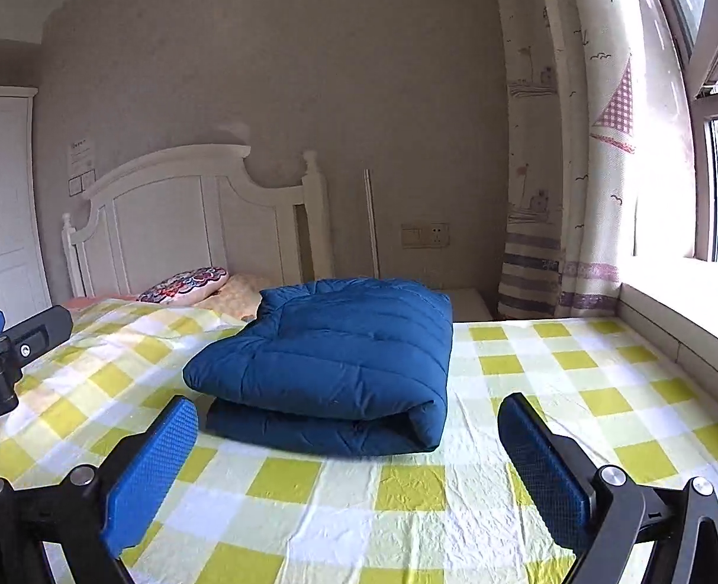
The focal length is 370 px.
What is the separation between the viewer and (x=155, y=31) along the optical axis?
1.217m

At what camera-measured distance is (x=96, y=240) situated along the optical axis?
1515mm

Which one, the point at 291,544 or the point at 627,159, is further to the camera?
the point at 627,159

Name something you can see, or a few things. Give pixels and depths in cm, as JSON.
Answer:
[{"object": "checked sheet", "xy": [405, 544], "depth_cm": 21.3}, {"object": "folded blue jacket", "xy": [328, 366], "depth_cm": 30.6}]

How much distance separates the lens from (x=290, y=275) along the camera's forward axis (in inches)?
53.90

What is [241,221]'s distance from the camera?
1.348 meters

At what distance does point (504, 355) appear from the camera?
0.484m

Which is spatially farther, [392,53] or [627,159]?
[392,53]

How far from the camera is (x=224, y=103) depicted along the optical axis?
4.159 feet

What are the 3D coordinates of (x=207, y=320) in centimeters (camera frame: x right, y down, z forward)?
(-31.1, 5.8, 70.2)

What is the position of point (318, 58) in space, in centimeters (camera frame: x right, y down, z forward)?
(-14.5, -87.4, 116.1)

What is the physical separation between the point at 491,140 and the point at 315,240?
727mm

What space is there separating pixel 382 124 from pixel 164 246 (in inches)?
41.12

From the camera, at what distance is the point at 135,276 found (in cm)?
150.9

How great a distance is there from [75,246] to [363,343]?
2.015 metres

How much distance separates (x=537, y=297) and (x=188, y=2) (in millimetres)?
1890

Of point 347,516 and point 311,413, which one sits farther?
point 311,413

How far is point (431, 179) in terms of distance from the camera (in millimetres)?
1214
